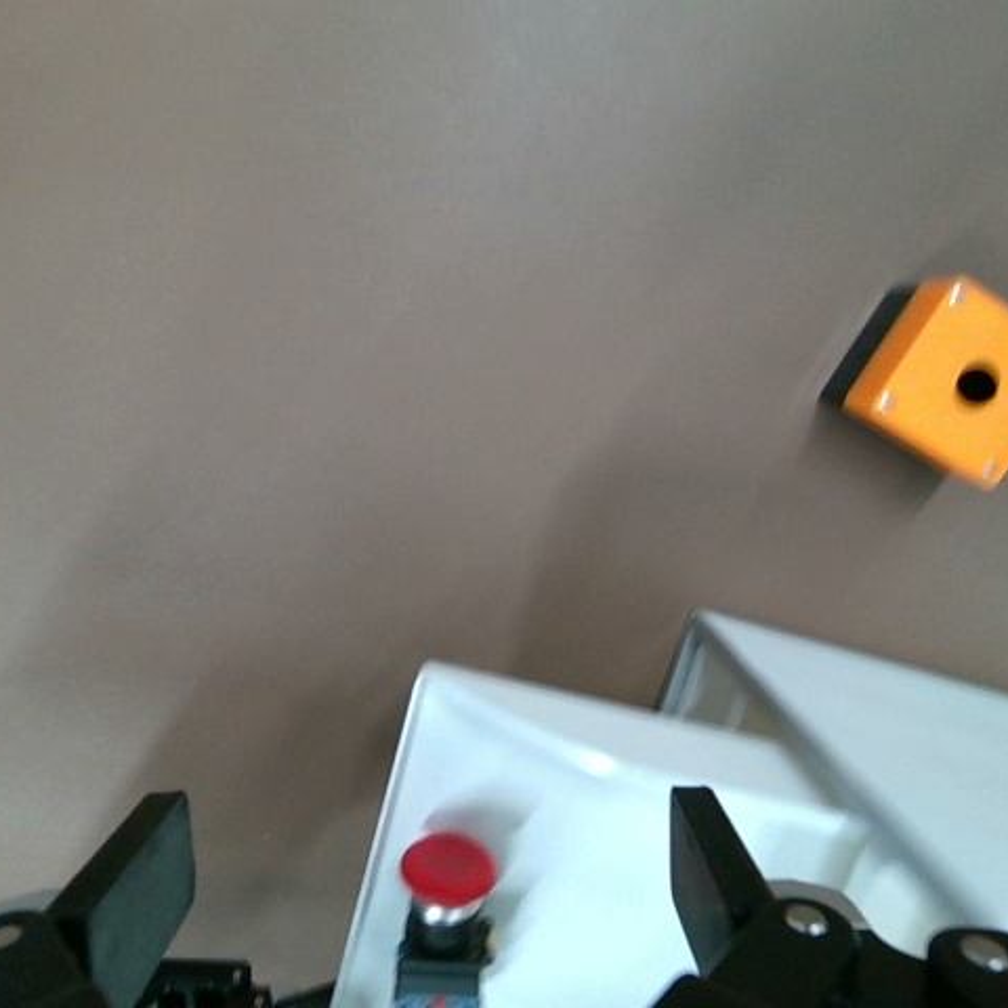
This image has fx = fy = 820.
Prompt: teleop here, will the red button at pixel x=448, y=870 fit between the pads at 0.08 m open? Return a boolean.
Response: true

